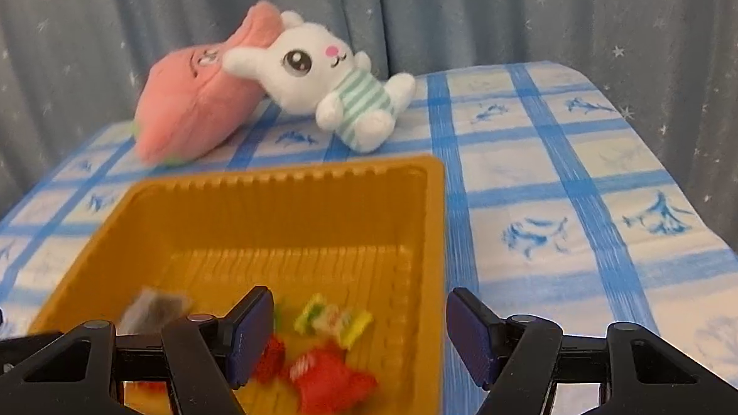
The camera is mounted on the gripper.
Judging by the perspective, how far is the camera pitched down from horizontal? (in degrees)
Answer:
about 35 deg
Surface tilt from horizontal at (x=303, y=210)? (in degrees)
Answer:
about 79 deg
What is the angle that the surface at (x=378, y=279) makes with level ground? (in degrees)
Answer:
about 3 deg
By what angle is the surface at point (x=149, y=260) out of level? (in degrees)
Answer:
about 76 deg
